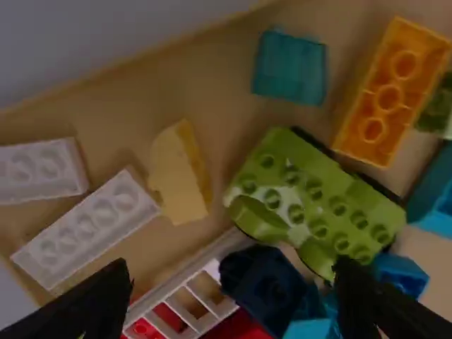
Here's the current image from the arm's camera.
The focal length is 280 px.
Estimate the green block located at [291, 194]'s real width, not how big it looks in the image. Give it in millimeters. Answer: 48
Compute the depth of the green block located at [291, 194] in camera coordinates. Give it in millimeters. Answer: 142
